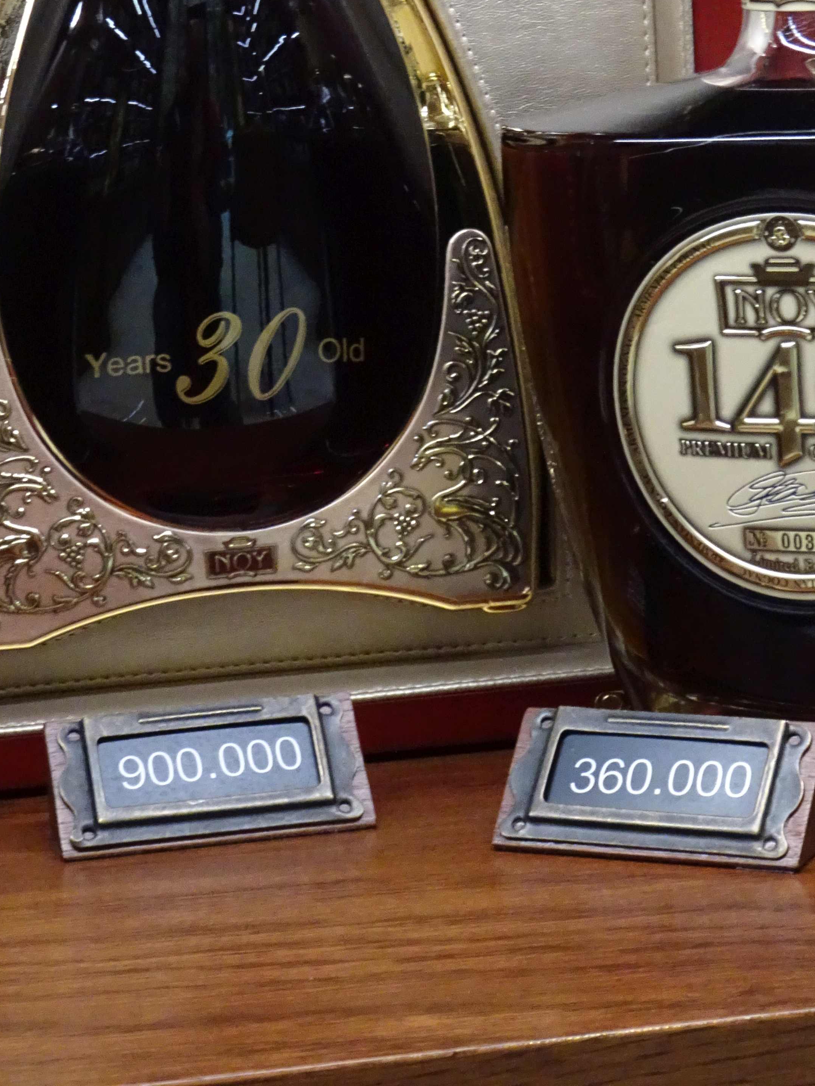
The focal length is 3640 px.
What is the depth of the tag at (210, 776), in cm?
85.8
